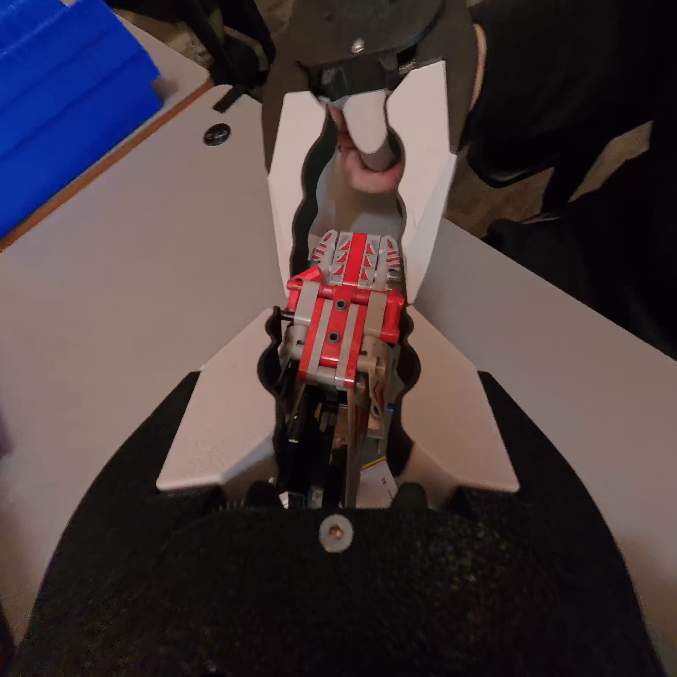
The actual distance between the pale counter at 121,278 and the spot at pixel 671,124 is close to 45.1 cm.
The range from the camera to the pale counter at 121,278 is 28.2 cm.
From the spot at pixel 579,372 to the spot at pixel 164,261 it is 35.7 cm.
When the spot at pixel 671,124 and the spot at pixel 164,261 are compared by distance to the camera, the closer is the spot at pixel 671,124.
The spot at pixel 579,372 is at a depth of 18.8 cm.
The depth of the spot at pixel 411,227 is 12.4 cm.
